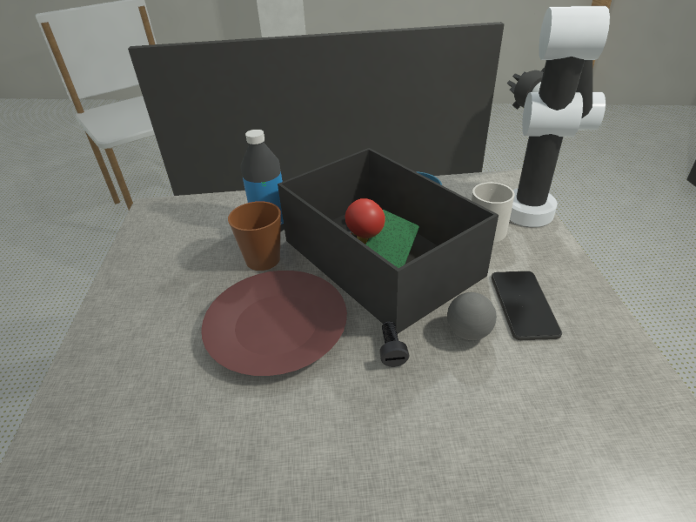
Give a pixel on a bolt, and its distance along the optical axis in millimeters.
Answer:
(392, 347), 622 millimeters

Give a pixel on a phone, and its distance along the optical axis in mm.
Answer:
(525,306), 710 mm

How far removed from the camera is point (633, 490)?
0.51 m

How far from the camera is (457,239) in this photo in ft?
2.18

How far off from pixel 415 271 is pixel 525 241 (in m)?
0.31

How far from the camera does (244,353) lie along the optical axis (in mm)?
663

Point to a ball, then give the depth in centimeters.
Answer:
(471, 316), 63.3 centimeters

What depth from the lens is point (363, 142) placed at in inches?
49.73

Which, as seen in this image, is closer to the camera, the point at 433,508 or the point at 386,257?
the point at 433,508

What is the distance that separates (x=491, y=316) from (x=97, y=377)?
54.0cm

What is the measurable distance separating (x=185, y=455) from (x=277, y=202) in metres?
0.46

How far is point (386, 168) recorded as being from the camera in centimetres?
86.7

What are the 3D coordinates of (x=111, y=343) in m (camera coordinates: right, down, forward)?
(-0.346, 0.121, 0.699)

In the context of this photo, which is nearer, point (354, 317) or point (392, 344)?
point (392, 344)

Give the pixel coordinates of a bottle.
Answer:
(261, 171)

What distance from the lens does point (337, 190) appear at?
0.89 metres

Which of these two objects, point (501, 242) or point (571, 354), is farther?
point (501, 242)

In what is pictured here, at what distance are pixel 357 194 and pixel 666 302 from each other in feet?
4.48

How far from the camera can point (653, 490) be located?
504 millimetres

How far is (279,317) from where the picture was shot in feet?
2.36

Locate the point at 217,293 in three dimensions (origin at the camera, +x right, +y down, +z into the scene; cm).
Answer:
(-21.2, 5.3, 77.3)
